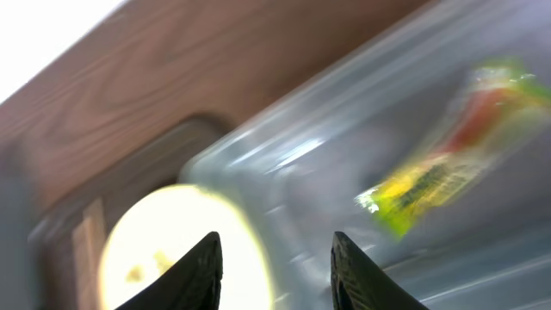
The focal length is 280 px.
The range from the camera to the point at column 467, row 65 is 20.4 cm.
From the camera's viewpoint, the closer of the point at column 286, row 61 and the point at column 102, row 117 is the point at column 286, row 61.
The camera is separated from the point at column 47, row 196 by 36.9 cm.
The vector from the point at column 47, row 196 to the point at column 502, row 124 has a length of 49.7 cm.
